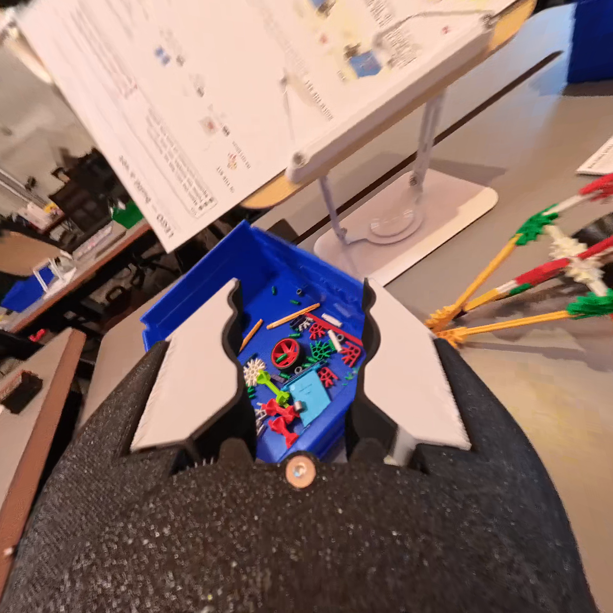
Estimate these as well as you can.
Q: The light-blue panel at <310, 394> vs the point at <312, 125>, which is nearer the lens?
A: The point at <312, 125>
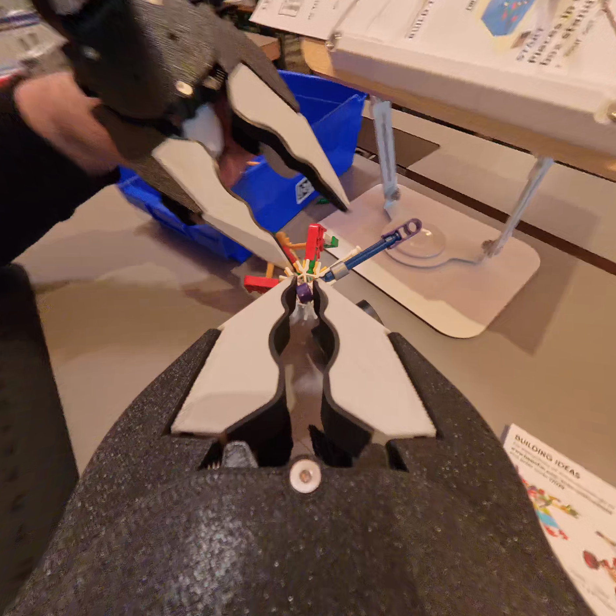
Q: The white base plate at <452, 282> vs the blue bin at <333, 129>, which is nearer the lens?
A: The white base plate
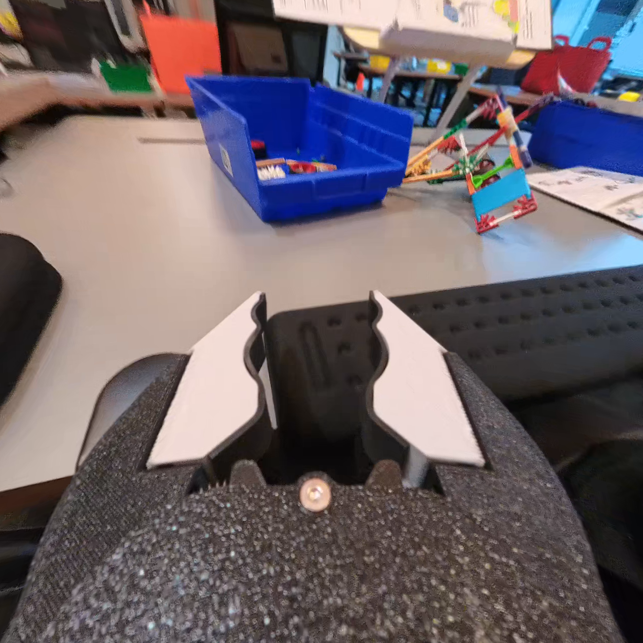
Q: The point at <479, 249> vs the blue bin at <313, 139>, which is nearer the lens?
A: The point at <479, 249>
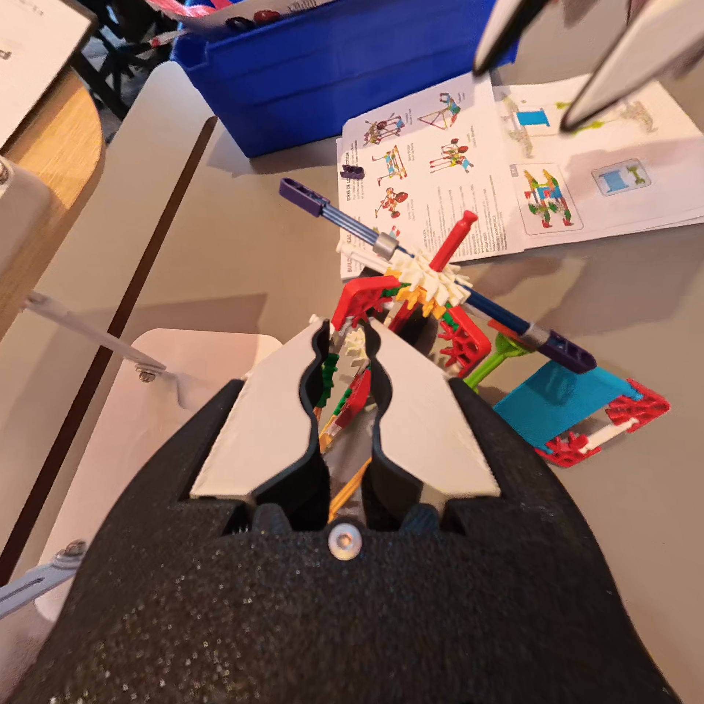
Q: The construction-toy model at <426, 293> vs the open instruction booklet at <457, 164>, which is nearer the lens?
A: The construction-toy model
